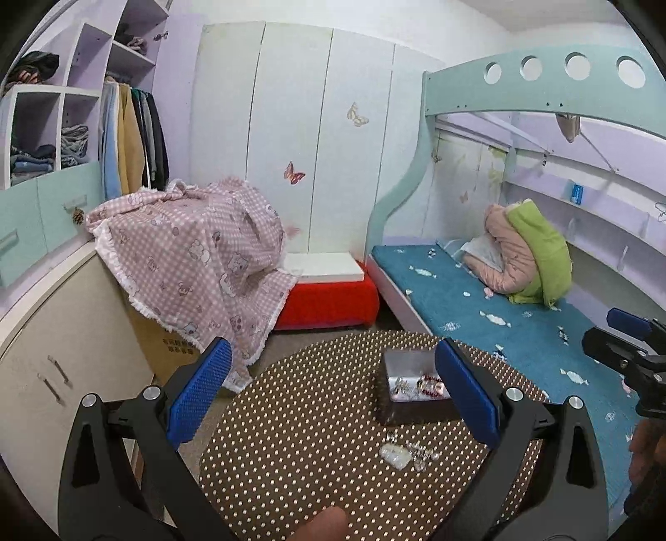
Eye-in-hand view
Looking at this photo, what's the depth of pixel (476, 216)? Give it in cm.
Looks like 175.6 centimeters.

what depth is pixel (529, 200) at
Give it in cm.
Depth: 114.8 centimeters.

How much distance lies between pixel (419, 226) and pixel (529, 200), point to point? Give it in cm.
approx 79.2 centimeters

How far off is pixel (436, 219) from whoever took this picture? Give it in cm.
Roughly 169.8 centimeters from the viewpoint.

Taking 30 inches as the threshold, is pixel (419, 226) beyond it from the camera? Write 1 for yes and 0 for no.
1

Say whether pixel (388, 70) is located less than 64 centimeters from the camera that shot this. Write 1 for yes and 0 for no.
0

